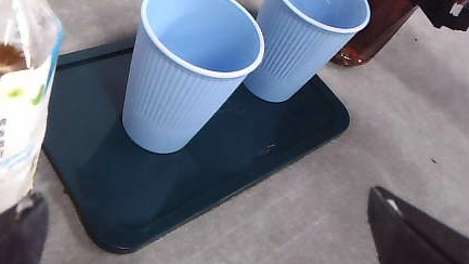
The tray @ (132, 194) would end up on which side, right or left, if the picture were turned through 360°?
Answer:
left
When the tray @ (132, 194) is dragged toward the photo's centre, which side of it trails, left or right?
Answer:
left
